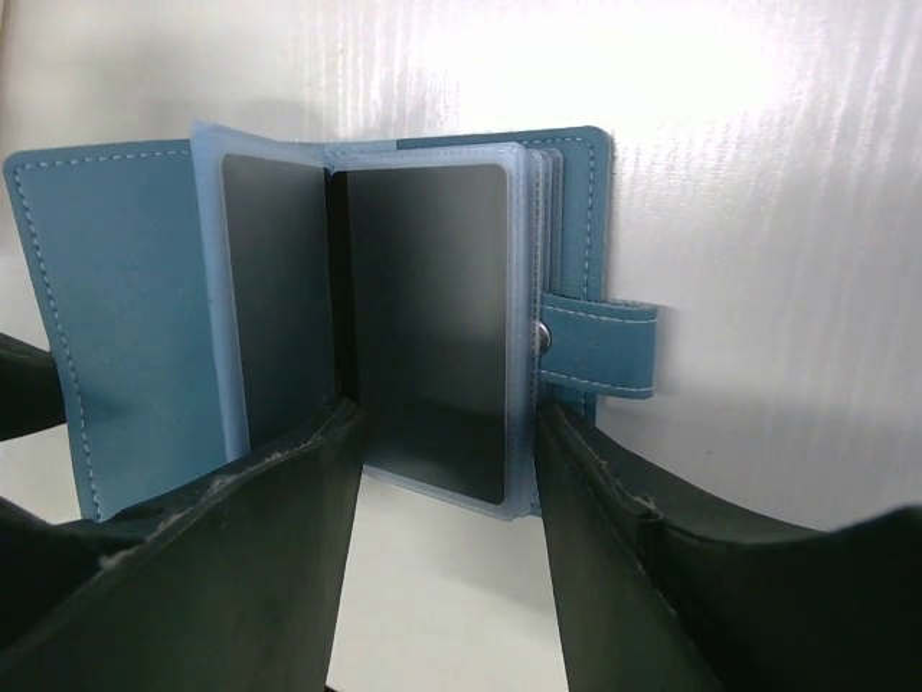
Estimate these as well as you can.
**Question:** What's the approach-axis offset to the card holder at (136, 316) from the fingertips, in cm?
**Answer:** 0.9

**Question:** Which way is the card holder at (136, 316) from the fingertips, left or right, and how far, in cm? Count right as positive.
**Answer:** -7.4

